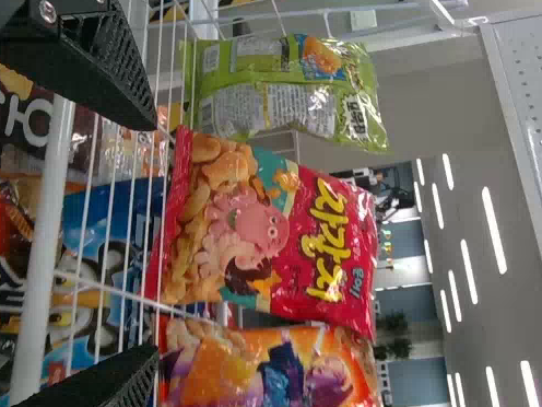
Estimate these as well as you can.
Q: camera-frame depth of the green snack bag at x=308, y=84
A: approximately 45.4 centimeters
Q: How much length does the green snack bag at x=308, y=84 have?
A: approximately 21.5 centimeters
